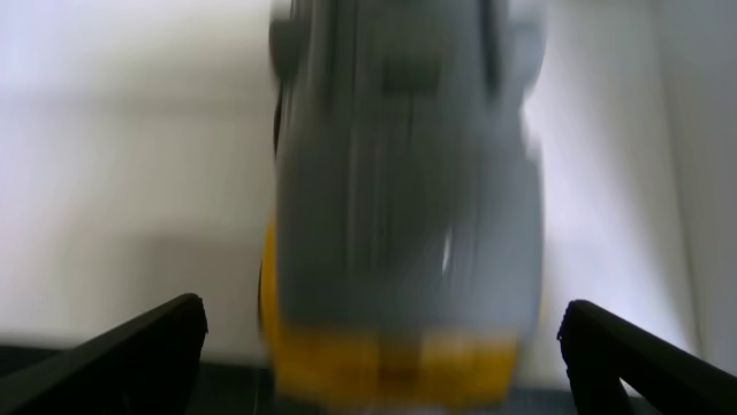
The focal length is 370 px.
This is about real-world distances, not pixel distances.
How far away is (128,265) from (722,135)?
0.192 metres

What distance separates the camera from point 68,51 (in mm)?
138

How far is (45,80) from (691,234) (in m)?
0.230

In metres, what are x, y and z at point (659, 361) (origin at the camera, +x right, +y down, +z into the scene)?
(0.054, 0.028, 0.067)

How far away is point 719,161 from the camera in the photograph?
0.117m

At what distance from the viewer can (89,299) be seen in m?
0.114

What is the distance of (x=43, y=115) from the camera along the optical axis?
132 millimetres

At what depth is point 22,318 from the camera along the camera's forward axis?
4.50 inches

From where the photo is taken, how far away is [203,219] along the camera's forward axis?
0.121 m

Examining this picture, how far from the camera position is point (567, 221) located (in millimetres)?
120

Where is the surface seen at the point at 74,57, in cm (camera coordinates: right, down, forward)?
(-10.7, -5.6, 13.8)

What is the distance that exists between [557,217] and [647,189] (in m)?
0.033

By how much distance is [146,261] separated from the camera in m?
0.118

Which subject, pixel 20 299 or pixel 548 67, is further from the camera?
pixel 548 67

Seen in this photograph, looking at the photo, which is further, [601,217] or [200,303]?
[601,217]

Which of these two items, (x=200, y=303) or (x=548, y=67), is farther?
(x=548, y=67)

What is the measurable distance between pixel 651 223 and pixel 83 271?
18.2 cm
